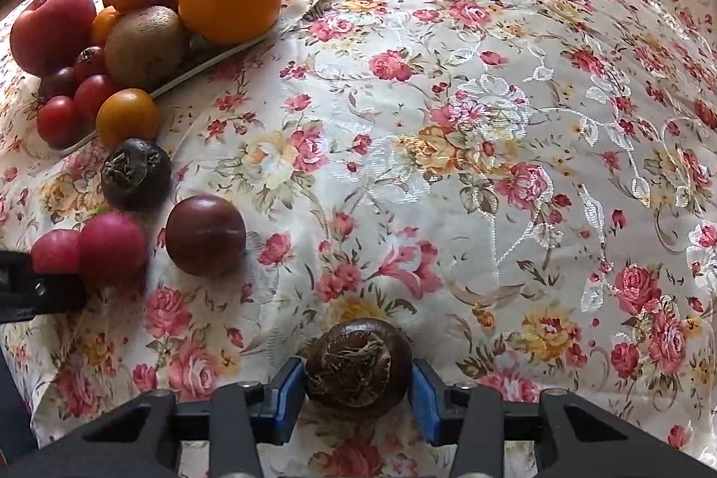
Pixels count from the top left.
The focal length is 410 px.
Q: Seen from the reverse side of a transparent slide of this photo, which side of the darker fruit at x=359, y=366 is the red tomato at x=59, y=120 on: left or right?
A: Right.
Q: If the red tomato at x=59, y=120 were shoved sideways into the darker fruit at x=359, y=366, which side of the red tomato at x=59, y=120 would take the hit, left or right, as the camera sees it?
A: Right.
